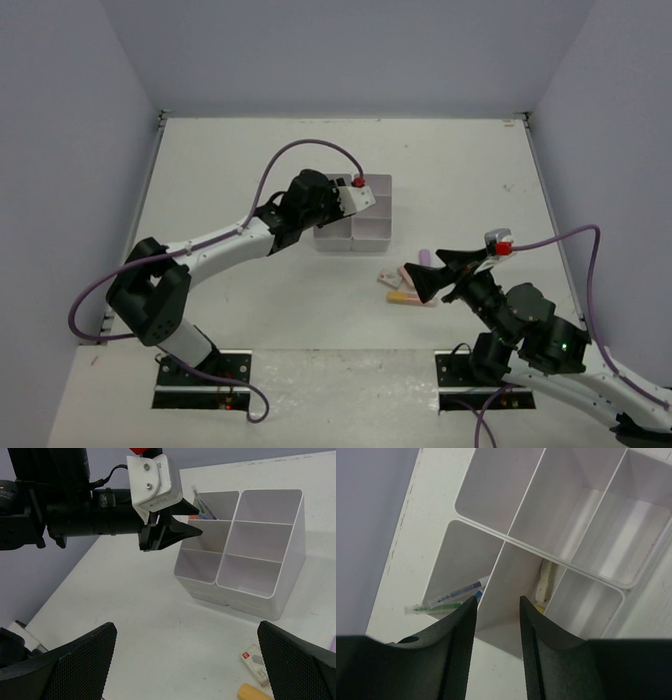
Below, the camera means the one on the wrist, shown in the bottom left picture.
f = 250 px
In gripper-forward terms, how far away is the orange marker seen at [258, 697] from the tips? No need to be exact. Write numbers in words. Two centimetres
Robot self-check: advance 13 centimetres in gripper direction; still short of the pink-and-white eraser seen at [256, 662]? No
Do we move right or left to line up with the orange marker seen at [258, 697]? Right
